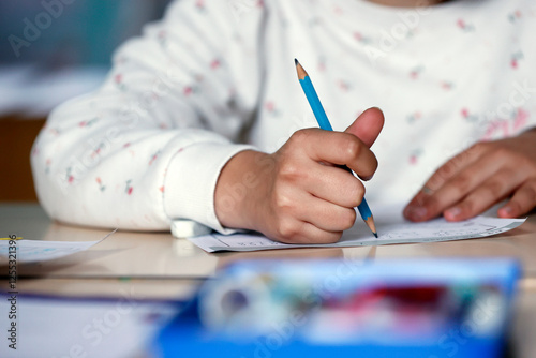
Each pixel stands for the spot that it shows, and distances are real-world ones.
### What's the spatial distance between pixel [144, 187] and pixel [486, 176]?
About 31 centimeters.

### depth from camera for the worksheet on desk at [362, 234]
About 68 centimeters.

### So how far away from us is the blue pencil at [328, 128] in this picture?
About 65 centimeters.

